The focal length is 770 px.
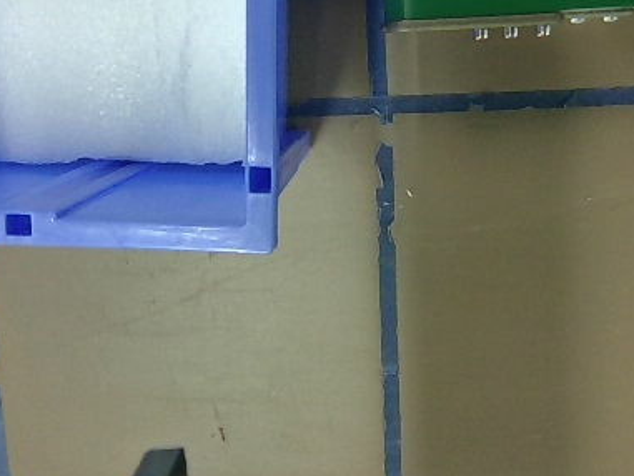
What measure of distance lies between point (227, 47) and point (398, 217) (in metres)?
0.134

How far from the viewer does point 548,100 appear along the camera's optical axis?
1.361 ft

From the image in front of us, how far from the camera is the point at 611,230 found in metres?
0.429

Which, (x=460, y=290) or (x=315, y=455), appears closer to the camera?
(x=460, y=290)

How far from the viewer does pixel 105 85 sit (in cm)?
40.0

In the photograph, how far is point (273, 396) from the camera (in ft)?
1.541

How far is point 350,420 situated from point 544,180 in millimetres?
182

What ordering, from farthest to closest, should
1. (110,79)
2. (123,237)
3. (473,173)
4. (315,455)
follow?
(315,455) → (473,173) → (110,79) → (123,237)

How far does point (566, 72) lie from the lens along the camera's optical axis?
16.15 inches

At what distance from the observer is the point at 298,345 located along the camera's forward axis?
1.511 feet

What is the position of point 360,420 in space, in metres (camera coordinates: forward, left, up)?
(0.469, -0.026, -0.109)

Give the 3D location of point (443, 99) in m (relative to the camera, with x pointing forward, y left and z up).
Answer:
(0.419, -0.070, 0.077)

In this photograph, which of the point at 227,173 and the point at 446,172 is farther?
the point at 446,172

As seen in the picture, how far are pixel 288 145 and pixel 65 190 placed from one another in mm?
104

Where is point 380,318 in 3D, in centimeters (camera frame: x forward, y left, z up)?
(45.3, -3.7, -4.7)

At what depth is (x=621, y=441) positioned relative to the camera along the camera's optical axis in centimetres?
45.9

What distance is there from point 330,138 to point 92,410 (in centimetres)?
21.9

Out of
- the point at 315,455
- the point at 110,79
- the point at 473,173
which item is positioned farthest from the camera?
the point at 315,455

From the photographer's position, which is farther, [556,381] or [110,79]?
[556,381]

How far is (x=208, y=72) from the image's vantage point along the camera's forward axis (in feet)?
1.293

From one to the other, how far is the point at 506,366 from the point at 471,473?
0.071 m

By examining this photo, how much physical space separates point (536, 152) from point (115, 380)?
281 millimetres

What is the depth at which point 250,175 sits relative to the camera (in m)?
0.295
